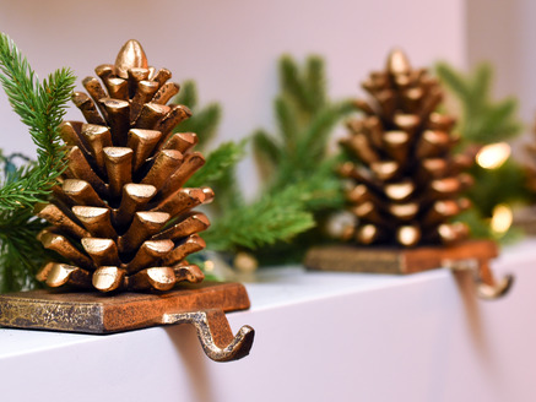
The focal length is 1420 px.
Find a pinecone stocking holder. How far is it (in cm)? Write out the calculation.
Location: (128, 221)
Edges: (125, 44), (130, 329)
Size in pixels = sqrt((130 - 125)^2 + (329 - 44)^2) = 285 px
Real size ≈ 14.5 cm
Depth = focal length * real size / size in pixels = 1420 * 14.5 / 285 = 72.2 cm
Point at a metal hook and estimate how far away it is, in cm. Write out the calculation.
Location: (216, 333)
Edges: (164, 314), (250, 349)
Size in pixels = sqrt((250 - 164)^2 + (349 - 314)^2) = 93 px
Real size ≈ 4.5 cm
Depth = focal length * real size / size in pixels = 1420 * 4.5 / 93 = 68.7 cm
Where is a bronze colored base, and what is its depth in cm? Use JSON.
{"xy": [130, 313], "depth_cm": 69.2}
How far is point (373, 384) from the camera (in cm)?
83.3
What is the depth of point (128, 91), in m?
0.727
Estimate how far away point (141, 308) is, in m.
0.698
